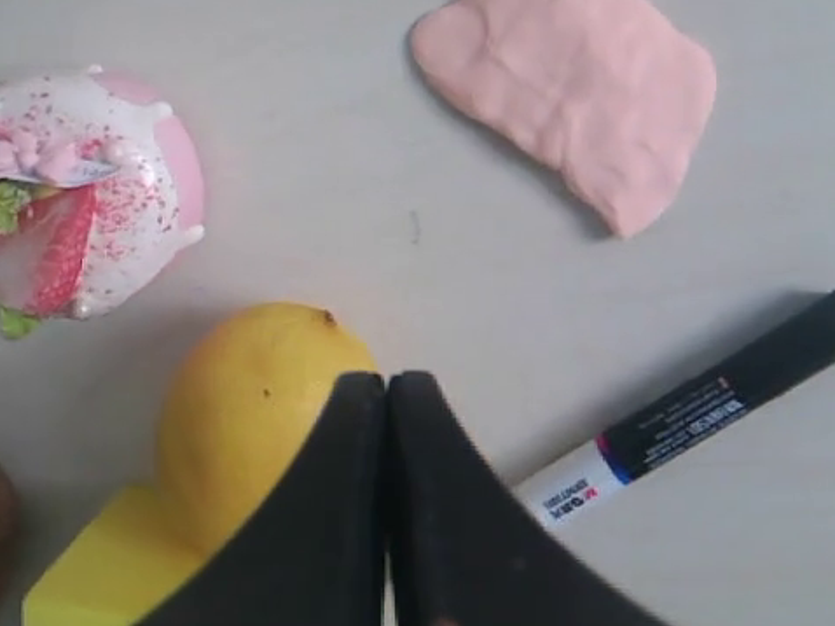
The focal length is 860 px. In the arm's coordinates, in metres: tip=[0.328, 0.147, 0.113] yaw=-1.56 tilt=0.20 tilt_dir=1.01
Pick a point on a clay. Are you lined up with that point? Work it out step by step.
Clay: pixel (552, 55)
Spot straight below the gripper: (455, 205)
Error right in the image ≈ 0.023 m
Error up in the image ≈ 0.044 m
Image right, in the arm's axes = (cos(yaw), sin(yaw)) = (cos(-1.56), sin(-1.56)) = (0.011, -1.000)
Image up, in the arm's axes = (-sin(yaw), cos(yaw)) = (1.000, 0.011)
Move = error right · image right + error up · image up = 0.023 · (0.011, -1.000) + 0.044 · (1.000, 0.011) = (0.044, -0.023) m
New position = tip + move = (0.328, 0.147) + (0.044, -0.023) = (0.372, 0.124) m
Distance to move = √(0.044² + (-0.023)²) = 0.050 m
Lined up (within 0.02 m)? 0.050 ≥ 0.02, so no
